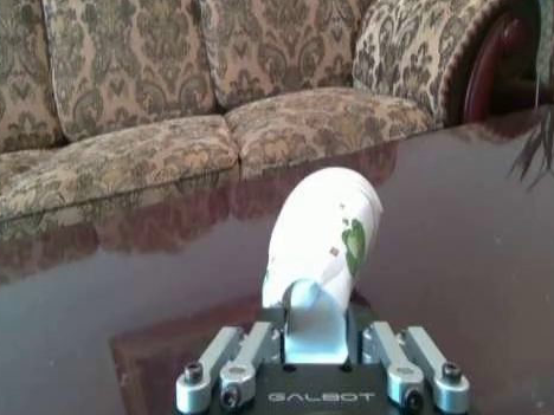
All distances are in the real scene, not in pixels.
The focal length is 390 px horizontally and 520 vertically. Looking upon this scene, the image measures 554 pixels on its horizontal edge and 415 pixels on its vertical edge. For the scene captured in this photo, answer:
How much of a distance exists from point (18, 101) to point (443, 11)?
132.0 cm

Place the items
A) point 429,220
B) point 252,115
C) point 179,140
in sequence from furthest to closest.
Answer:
point 252,115 > point 179,140 > point 429,220

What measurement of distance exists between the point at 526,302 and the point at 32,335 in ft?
1.186

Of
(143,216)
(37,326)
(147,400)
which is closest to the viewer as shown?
(147,400)

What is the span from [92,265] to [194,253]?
10.8 cm

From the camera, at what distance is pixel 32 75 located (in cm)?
127.5

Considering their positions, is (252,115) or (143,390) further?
(252,115)

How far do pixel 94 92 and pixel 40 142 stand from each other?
0.683ft

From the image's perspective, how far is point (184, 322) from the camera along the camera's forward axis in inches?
11.44

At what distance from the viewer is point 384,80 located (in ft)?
3.945

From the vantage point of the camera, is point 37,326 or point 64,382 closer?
point 64,382

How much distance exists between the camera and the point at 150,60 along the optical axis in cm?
132.4

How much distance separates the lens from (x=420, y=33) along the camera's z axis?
3.447 feet

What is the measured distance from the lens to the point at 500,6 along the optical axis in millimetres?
912

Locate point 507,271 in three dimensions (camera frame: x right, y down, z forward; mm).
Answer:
(171, 35, 280)

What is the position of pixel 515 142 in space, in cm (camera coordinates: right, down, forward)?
(32.5, -6.7, 51.1)

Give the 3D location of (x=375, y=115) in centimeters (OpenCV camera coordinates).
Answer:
(24.7, -17.4, 95.2)

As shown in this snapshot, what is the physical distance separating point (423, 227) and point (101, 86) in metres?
1.238

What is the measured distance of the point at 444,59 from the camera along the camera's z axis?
94.3 centimetres

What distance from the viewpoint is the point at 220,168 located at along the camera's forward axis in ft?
2.815

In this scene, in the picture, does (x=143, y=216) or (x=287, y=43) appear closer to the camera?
(x=143, y=216)

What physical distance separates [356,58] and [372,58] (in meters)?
0.115

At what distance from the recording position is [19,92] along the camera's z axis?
126.5cm
